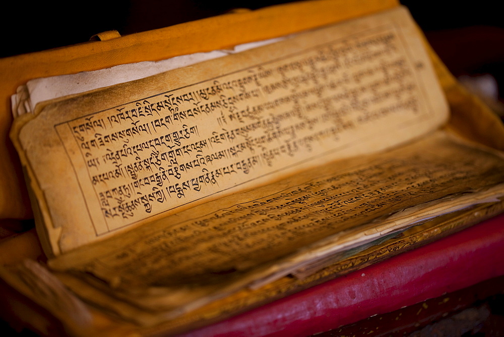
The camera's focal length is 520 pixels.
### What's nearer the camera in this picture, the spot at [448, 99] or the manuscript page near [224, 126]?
the manuscript page near [224, 126]

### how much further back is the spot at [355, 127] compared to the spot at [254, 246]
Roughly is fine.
roughly 9 centimeters

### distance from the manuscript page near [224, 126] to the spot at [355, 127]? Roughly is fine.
roughly 10 centimeters

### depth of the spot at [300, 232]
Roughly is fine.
roughly 29 centimeters

